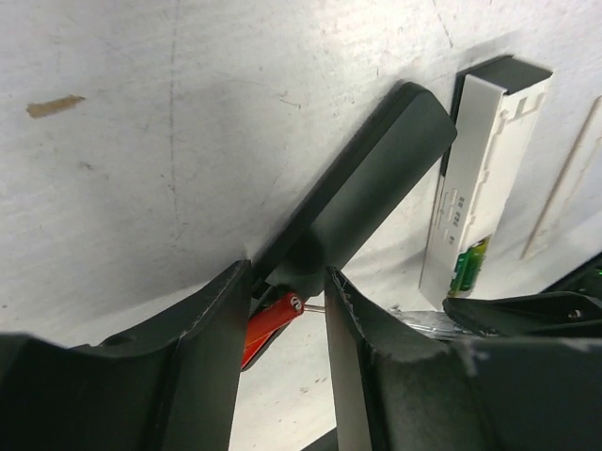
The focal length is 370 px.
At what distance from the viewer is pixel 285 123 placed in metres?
0.122

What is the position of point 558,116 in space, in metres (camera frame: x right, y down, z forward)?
(0.146, -0.064, 0.206)

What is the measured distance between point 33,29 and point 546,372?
106 mm

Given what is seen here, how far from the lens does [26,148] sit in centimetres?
9.0

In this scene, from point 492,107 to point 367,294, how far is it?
0.403 feet

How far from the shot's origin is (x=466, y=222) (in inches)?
7.10

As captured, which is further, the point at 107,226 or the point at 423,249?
the point at 423,249

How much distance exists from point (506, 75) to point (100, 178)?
147mm

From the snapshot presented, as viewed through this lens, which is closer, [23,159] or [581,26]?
[23,159]

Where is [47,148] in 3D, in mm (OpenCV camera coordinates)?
(-63, -20, 92)

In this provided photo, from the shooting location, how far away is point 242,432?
25.1cm

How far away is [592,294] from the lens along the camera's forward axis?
44.6 cm

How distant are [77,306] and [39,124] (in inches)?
2.54

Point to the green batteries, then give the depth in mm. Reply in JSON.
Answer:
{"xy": [467, 266], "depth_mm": 212}

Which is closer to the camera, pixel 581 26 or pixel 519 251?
pixel 581 26

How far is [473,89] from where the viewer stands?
0.143 meters

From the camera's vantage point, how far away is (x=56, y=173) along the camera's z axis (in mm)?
97

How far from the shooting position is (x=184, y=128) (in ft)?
0.349

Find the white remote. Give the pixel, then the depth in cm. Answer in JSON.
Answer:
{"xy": [480, 160], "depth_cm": 15.4}
